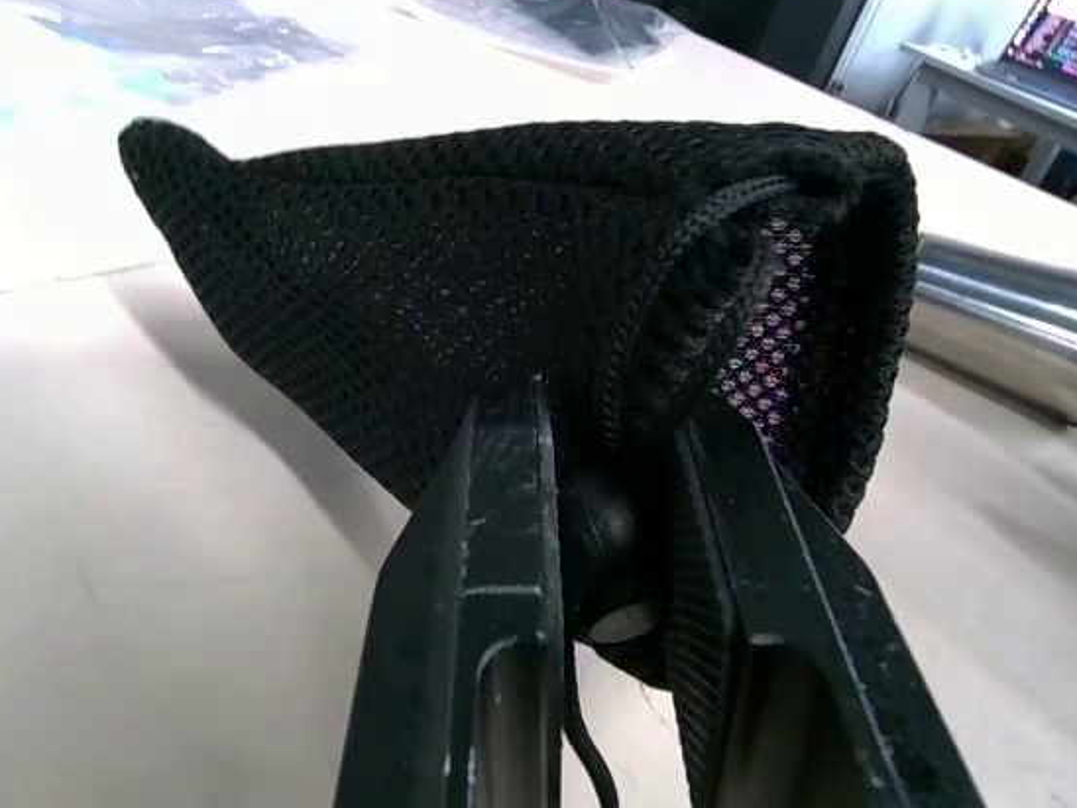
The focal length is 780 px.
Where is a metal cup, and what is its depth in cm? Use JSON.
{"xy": [1042, 335], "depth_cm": 28.4}
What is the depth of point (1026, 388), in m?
0.30
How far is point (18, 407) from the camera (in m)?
0.18
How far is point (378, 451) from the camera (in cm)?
13.7
